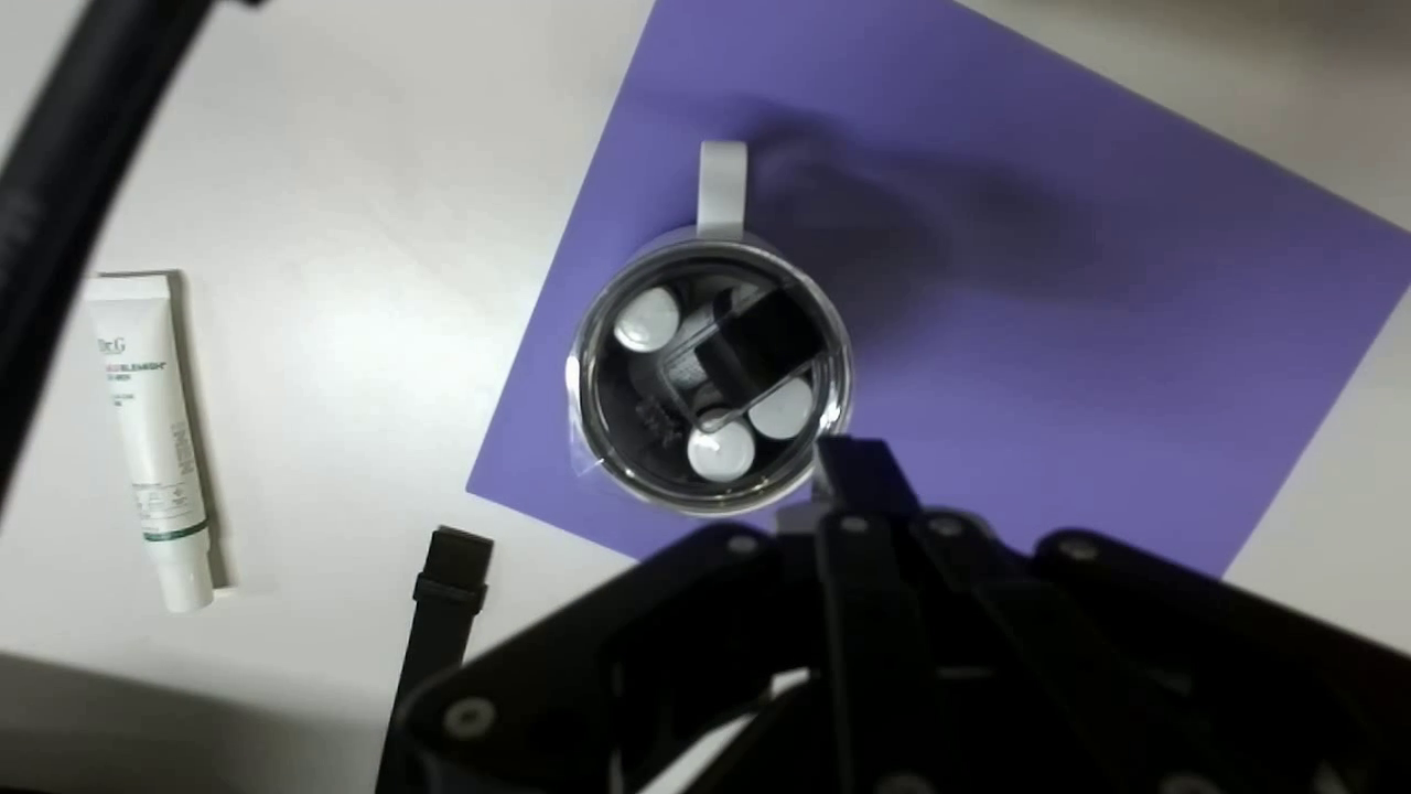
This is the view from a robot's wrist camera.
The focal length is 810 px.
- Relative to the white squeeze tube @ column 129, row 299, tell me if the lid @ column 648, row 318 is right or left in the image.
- Right
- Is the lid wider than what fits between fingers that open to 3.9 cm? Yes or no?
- No
